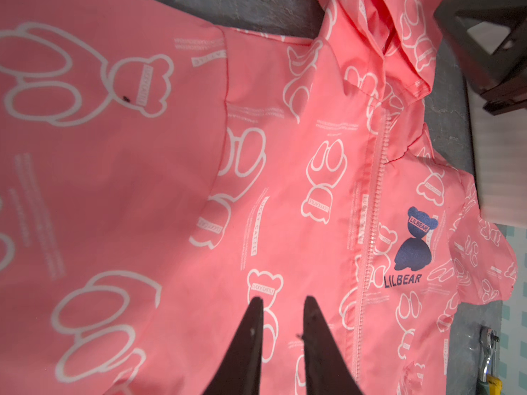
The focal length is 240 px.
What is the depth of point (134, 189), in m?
0.116
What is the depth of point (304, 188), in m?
0.176
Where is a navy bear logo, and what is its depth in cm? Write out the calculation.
Pixel: (413, 255)
Endpoints: (410, 268), (426, 213)
Span in pixels = √((426 - 410)² + (268 - 213)²) = 57 px
True span ≈ 6.0 cm
Depth = focal length · true span / span in pixels = 240 · 6.0 / 57 = 25.3 cm
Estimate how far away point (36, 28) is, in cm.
9.6
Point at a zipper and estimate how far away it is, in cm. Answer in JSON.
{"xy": [382, 141], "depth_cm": 21.0}
